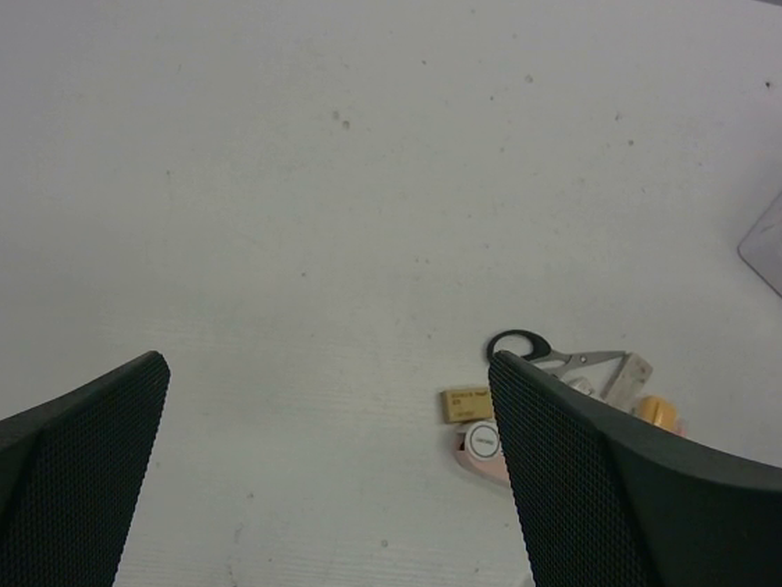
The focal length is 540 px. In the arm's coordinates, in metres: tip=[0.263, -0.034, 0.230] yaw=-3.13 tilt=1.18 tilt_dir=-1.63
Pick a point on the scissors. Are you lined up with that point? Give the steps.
Scissors: pixel (558, 358)
Going straight down, the gripper lands at: (276, 444)
Offset right in the picture ≈ 0.209 m
Offset up in the picture ≈ 0.066 m
Picture right, in the arm's axes = (cos(yaw), sin(yaw)) = (cos(-3.13), sin(-3.13)) = (-1.000, -0.012)
Picture up, in the arm's axes = (-sin(yaw), cos(yaw)) = (0.012, -1.000)
Move = offset right × picture right + offset up × picture up = 0.209 × (-1.000, -0.012) + 0.066 × (0.012, -1.000) = (-0.208, -0.069) m
Target = tip + move = (0.263, -0.034) + (-0.208, -0.069) = (0.055, -0.103) m
Distance to move = √((-0.208)² + (-0.069)²) = 0.219 m
Lined up (within 0.02 m)? 0.219 ≥ 0.02, so no
